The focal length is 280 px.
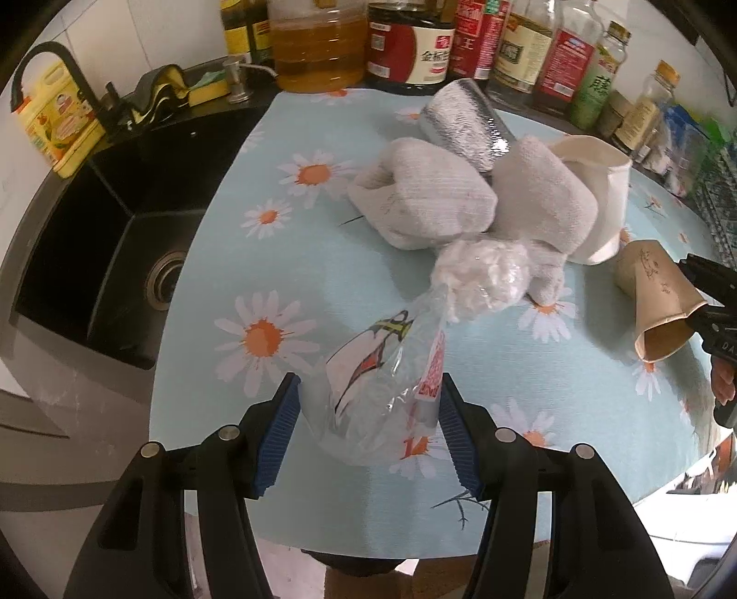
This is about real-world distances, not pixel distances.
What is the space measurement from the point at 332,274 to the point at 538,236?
0.404 feet

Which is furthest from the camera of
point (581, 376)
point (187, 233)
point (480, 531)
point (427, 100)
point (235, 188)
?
point (187, 233)

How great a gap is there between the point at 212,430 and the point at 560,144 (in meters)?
0.279

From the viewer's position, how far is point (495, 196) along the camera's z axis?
0.124 meters

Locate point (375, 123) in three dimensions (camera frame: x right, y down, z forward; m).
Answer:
(0.007, -0.173, 0.242)

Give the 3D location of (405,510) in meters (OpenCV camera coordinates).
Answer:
(0.020, 0.113, 0.122)

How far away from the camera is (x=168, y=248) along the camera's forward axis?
0.410 metres

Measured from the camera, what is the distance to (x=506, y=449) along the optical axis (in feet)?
0.219

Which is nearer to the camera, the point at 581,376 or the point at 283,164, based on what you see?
the point at 581,376

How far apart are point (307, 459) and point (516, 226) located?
0.169 metres

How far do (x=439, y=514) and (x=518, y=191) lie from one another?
180mm

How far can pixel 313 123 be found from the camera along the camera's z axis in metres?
0.240

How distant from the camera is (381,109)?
25.4 cm

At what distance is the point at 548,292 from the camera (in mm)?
155

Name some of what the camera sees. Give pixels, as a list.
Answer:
- sink (105,258)

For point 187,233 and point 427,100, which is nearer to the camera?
point 427,100

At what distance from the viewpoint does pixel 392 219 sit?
146 millimetres

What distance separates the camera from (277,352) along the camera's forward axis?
0.509 feet
